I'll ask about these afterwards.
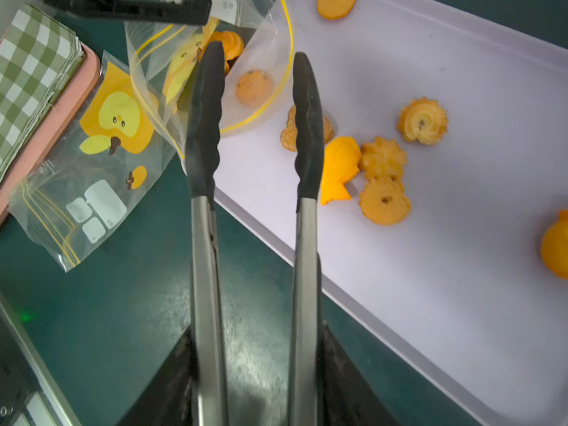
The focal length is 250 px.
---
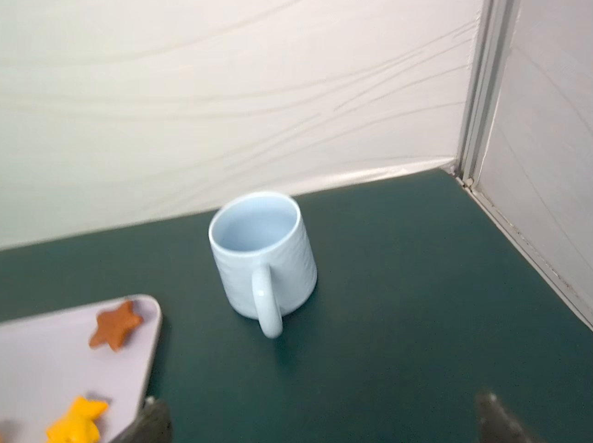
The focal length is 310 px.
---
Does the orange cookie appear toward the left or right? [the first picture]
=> Right.
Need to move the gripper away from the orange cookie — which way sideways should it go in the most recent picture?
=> Right.
